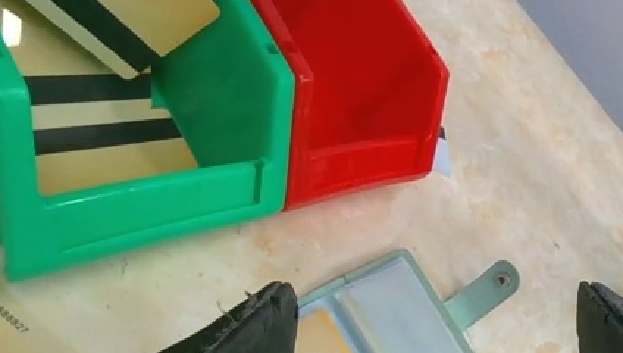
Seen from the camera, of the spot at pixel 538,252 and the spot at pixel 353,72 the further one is the spot at pixel 538,252.
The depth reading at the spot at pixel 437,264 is 39.6 centimeters.
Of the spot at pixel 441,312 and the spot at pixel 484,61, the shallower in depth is the spot at pixel 441,312.
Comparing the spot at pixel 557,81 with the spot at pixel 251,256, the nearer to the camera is the spot at pixel 251,256.
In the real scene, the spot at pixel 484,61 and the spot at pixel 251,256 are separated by 35.8 centimeters, point to point.
